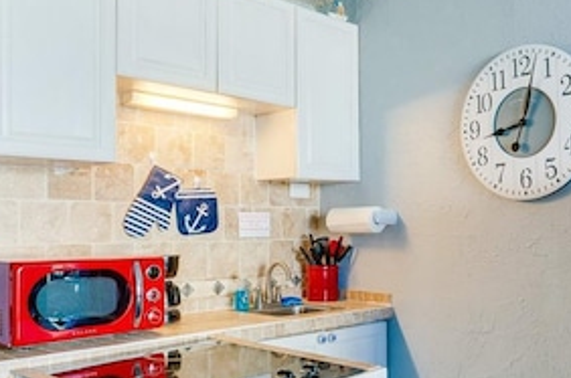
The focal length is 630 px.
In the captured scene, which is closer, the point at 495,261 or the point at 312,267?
the point at 495,261

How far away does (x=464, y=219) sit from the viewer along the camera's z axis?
8.67 ft

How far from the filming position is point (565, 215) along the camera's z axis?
2.28 m

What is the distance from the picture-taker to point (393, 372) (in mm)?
2916

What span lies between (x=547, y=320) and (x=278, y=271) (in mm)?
1380

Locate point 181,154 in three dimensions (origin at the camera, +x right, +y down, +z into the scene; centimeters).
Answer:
(-45, -14, 294)

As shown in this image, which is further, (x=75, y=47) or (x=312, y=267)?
(x=312, y=267)

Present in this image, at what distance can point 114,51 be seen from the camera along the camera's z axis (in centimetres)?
239

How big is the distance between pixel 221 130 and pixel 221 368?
1.56 meters

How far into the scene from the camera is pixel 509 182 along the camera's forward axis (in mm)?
2440

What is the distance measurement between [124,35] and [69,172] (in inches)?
23.0

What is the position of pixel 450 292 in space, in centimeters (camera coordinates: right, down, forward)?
(73, 46, 268)

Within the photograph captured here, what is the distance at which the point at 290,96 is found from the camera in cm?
290

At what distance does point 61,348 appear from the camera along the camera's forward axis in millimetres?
2006

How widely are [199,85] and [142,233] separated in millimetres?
680

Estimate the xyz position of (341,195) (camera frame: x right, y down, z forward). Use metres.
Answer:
(0.30, 0.04, 3.27)

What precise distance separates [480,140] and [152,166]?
1.40 m

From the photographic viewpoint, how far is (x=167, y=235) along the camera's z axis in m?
2.86

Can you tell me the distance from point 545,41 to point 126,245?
6.20 feet

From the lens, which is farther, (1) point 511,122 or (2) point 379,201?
(2) point 379,201

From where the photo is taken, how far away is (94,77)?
7.70ft
